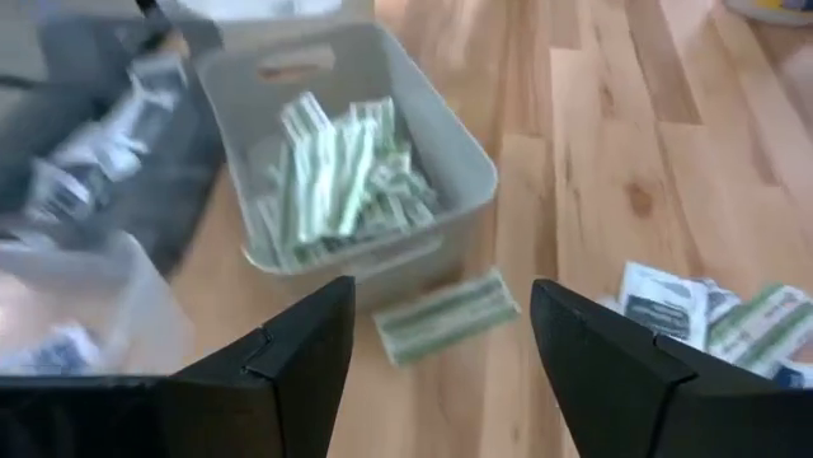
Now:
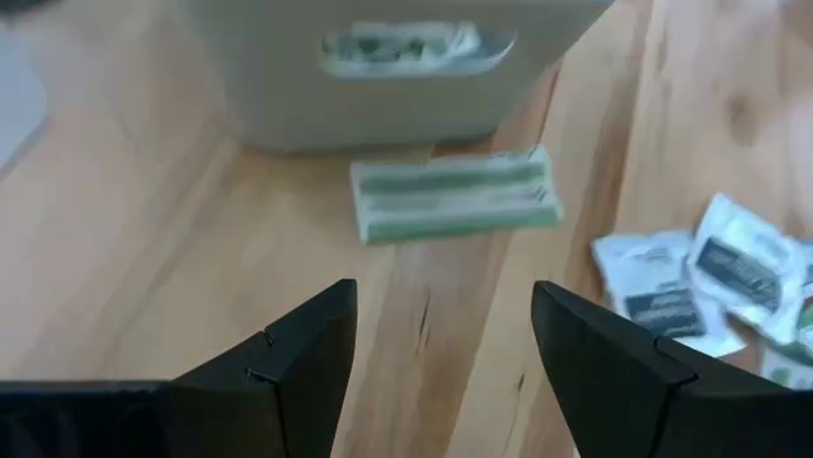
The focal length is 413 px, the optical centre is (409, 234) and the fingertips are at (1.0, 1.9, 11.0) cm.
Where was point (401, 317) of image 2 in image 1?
[428, 407]
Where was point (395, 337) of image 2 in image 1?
[427, 421]
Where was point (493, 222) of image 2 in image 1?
[475, 327]
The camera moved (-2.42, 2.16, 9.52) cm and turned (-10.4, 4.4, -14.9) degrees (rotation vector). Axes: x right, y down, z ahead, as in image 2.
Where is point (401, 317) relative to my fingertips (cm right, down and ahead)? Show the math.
In image 1: (428, 407)
Lens distortion: small
Without the rotation = (428, 407) rotated by (10.4, -4.4, 14.9) degrees = (363, 321)
Disparity in x = 363 − 401 = -38 px
Pixels from centre = 363 − 409 = -46 px
Depth = (focal length × move right − pixels from centre × move ahead) / disparity = (413 × (-2.42) − (-46) × 9.52) / (-38) = (-999.46 − (-437.92)) / (-38) = -561.54 / (-38) = 14.8 cm
Right of the camera = (x − centre x) × depth / focal length = (401 − 409) × 14.8 / 413 = -0.3 cm
Down from the camera = (y − centre y) × depth / focal length = (317 − 234) × 14.8 / 413 = 3.0 cm
Offset = (right, down, depth) − fingertips = (-0.3, 3.0, 14.8) − (1.0, 1.9, 11.0) = (-1.3, 1.1, 3.8) cm
Between the fingers? no
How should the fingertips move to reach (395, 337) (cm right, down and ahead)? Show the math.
In image 1: (427, 421)
Lens distortion: small
Without the rotation = (427, 421) rotated by (10.4, -4.4, 14.9) degrees = (359, 332)
Disparity in x = 359 − 395 = -36 px
Pixels from centre = 359 − 409 = -50 px
Depth = (focal length × move right − pixels from centre × move ahead) / disparity = (413 × (-2.42) − (-50) × 9.52) / (-36) = (-999.46 − (-476)) / (-36) = -523.46 / (-36) = 14.5 cm
Right of the camera = (x − centre x) × depth / focal length = (395 − 409) × 14.5 / 413 = -0.5 cm
Down from the camera = (y − centre y) × depth / focal length = (337 − 234) × 14.5 / 413 = 3.6 cm
Offset = (right, down, depth) − fingertips = (-0.5, 3.6, 14.5) − (1.0, 1.9, 11.0) = (-1.5, 1.7, 3.5) cm
Between the fingers? no
